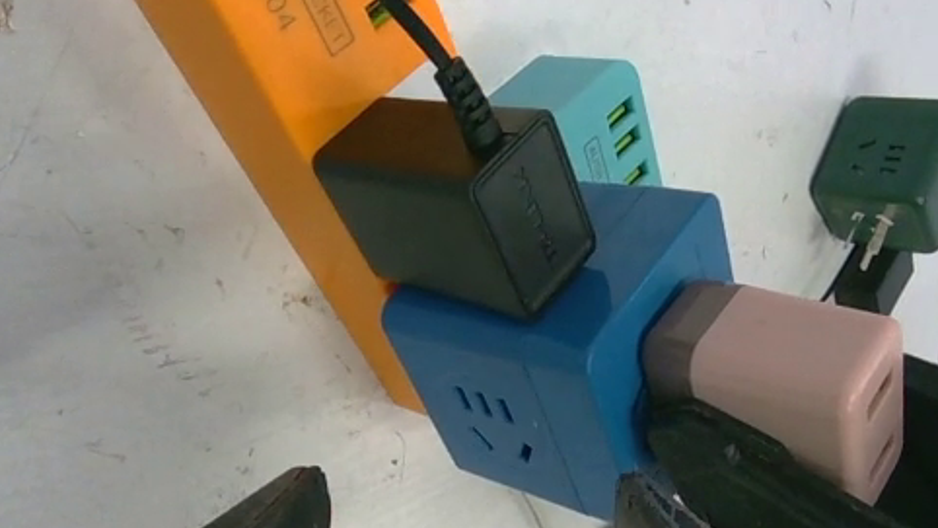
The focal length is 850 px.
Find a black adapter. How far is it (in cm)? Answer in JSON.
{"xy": [469, 226], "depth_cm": 15.5}
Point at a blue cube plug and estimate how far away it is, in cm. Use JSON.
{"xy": [528, 386], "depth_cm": 17.6}
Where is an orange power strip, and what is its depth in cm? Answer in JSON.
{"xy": [281, 37], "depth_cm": 16.4}
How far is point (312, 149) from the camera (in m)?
0.18
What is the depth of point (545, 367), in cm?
16.8
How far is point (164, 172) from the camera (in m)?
0.19
